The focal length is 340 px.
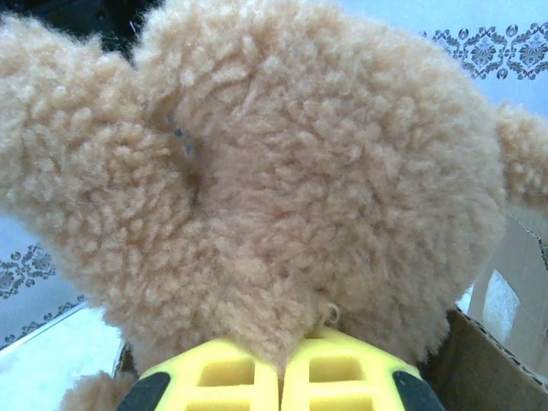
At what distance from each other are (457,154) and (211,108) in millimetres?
56

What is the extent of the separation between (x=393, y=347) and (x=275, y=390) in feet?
0.134

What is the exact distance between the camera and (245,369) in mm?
71

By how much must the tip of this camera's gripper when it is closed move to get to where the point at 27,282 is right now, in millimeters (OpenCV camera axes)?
(-422, 90, 476)

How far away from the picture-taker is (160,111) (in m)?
0.071

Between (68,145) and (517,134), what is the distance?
104 millimetres

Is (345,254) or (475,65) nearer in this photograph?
(345,254)

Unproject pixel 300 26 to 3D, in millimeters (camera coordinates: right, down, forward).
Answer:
(5, -37, 68)

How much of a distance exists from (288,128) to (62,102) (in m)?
0.045

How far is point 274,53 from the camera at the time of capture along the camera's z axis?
0.224 ft

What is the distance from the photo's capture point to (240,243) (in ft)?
0.244

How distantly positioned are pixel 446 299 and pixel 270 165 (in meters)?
0.057

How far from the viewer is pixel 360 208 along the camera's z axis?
74 mm

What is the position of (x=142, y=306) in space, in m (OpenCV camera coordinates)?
(-0.030, 0.022, 0.075)

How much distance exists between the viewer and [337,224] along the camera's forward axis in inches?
2.92

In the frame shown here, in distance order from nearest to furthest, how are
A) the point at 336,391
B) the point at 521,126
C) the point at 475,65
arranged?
the point at 336,391
the point at 521,126
the point at 475,65

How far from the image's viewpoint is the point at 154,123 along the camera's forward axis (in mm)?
72

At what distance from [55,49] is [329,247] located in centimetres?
6.8

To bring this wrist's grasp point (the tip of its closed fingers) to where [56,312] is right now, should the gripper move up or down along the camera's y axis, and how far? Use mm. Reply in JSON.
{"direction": "down", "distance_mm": 157}

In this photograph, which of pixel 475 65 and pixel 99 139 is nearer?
pixel 99 139

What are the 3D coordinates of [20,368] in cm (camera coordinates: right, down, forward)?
(-35.6, 22.4, 46.8)

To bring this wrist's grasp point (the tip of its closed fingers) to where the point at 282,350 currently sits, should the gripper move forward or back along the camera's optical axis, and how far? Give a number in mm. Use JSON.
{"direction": "back", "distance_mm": 22}

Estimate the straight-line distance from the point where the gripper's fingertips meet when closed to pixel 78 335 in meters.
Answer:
0.543

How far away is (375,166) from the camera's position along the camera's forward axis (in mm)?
73

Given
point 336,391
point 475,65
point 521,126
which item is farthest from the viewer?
point 475,65

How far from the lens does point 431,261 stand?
0.080 m
